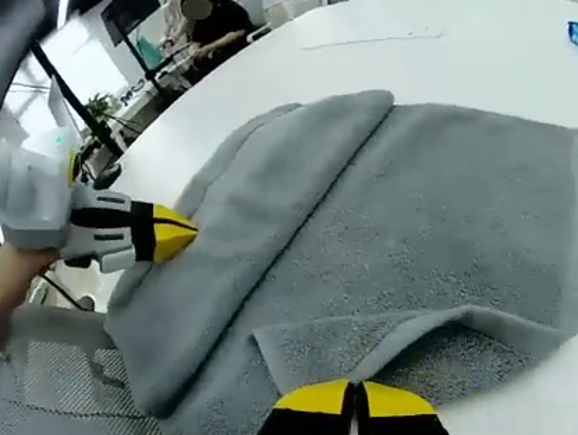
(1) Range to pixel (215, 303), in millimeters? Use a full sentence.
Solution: Along the camera's viewing axis, pixel (215, 303) is 196 mm out.
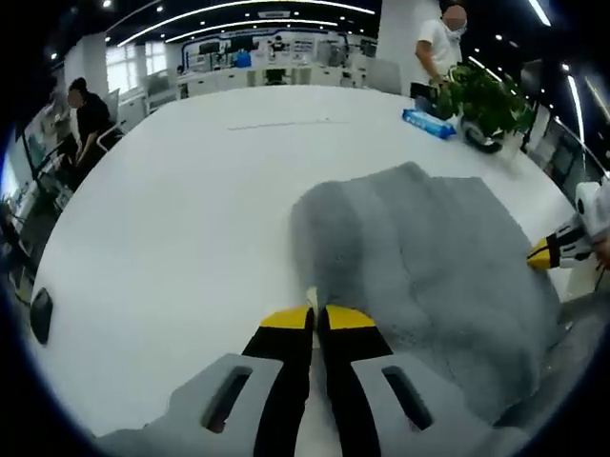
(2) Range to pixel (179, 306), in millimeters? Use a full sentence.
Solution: Along the camera's viewing axis, pixel (179, 306) is 134 mm out.
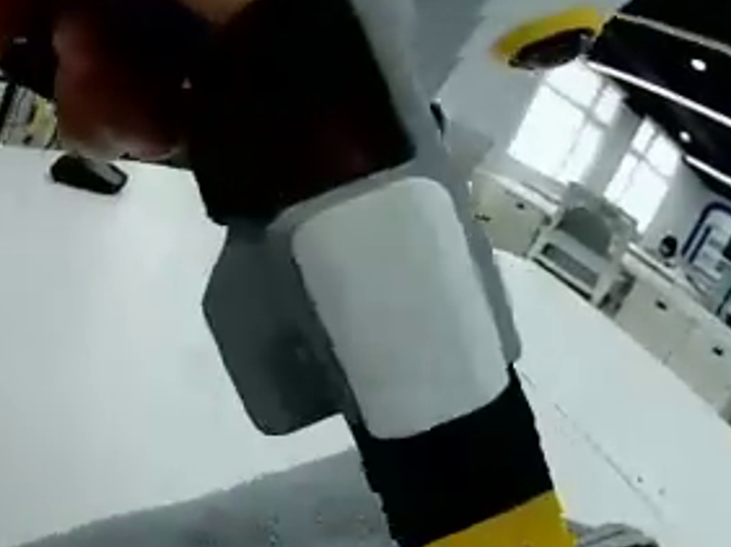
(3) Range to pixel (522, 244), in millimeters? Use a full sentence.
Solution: Along the camera's viewing axis, pixel (522, 244) is 3160 mm out.
